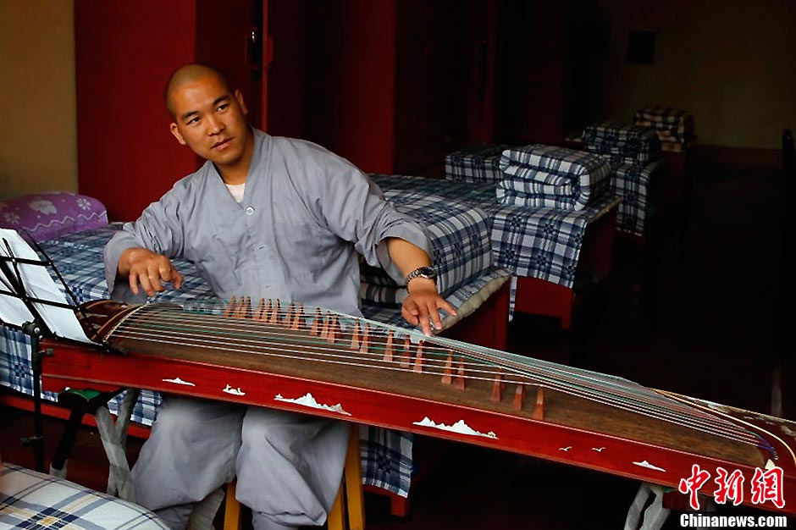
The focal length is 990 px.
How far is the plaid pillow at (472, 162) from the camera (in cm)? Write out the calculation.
Edge pixels: (444, 164), (499, 164)
Real size: about 30.8 cm
Size in pixels = 499 - 444 = 55 px
Distance from the camera = focal length * real size / size in pixels = 990 * 30.8 / 55 = 554.4 cm
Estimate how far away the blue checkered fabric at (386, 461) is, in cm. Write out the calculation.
Edge pixels: (386, 429), (386, 491)
Real size: about 15.9 cm
Size in pixels = 491 - 429 = 62 px
Distance from the camera = focal length * real size / size in pixels = 990 * 15.9 / 62 = 253.9 cm
